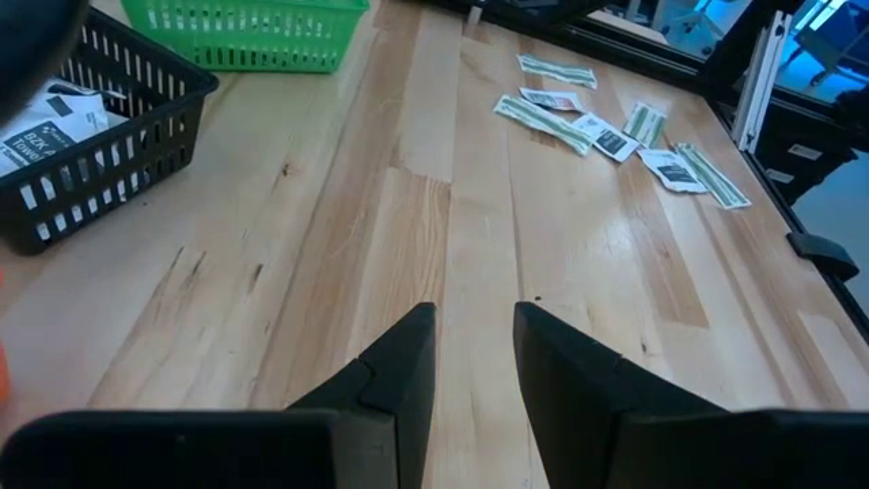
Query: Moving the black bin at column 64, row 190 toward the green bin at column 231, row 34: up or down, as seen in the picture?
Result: up
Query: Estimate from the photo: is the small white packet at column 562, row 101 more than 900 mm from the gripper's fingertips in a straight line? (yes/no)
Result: no
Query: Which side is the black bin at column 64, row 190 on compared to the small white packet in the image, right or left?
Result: left
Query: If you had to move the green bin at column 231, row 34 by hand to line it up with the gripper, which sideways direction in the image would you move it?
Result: right
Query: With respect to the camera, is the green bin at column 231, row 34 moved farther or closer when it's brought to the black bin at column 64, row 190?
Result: closer
